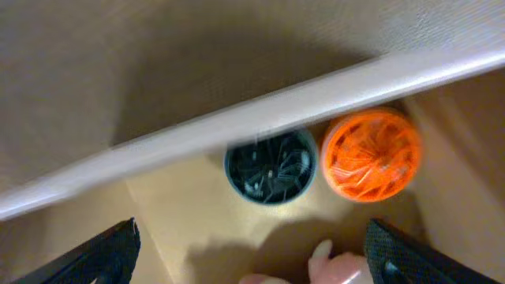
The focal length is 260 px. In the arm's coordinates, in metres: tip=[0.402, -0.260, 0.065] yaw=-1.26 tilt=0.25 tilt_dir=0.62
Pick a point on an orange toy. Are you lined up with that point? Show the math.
Orange toy: at (371, 152)
Going straight down, the gripper lands at: (258, 185)
Gap right in the image: about 0.059 m
Gap up in the image: about 0.020 m
Image right, in the arm's axes = (cos(yaw), sin(yaw)) = (cos(-1.26), sin(-1.26)) = (0.306, -0.952)
Image up, in the arm's axes = (-sin(yaw), cos(yaw)) = (0.952, 0.306)
Move = gap right * image right + gap up * image up = 0.059 * (0.306, -0.952) + 0.020 * (0.952, 0.306) = (0.037, -0.050) m
Goal = tip + move = (0.402, -0.260) + (0.037, -0.050) = (0.439, -0.310) m
Distance to move = sqrt(0.037^2 + (-0.050)^2) = 0.062 m
Lined up (within 0.02 m)? 0.062 >= 0.02, so no
